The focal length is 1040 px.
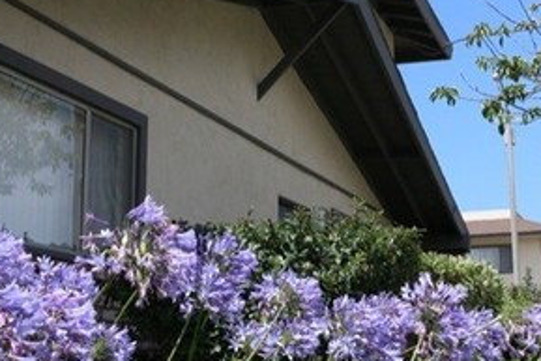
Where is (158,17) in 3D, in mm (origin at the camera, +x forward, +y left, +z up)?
(8798, 956, 1387)

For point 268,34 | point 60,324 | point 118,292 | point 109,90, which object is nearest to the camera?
point 60,324

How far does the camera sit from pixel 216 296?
15.1ft

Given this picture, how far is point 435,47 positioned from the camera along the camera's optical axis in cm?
1616

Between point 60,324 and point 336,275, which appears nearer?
point 60,324

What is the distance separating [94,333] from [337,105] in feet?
31.5

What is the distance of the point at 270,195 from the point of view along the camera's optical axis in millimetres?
11118

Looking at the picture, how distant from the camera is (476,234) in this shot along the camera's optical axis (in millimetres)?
39109

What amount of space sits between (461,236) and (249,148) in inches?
264

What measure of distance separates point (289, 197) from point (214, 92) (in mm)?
2241

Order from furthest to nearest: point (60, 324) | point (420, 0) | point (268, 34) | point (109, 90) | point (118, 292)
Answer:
point (420, 0) → point (268, 34) → point (109, 90) → point (118, 292) → point (60, 324)

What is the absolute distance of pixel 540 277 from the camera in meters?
39.5

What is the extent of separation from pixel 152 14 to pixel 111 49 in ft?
2.87

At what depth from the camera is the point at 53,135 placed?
7.21m

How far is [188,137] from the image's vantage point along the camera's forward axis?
363 inches

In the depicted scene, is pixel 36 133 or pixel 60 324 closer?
pixel 60 324

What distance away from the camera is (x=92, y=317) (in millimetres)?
3740

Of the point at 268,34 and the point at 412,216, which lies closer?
the point at 268,34

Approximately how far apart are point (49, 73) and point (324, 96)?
20.8ft

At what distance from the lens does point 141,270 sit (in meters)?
4.23

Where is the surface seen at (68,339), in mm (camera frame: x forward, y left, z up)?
(3624, 702, -551)

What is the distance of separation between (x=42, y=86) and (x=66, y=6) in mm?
691

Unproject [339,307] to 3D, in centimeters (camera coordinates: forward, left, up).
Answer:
(511, -34, -62)
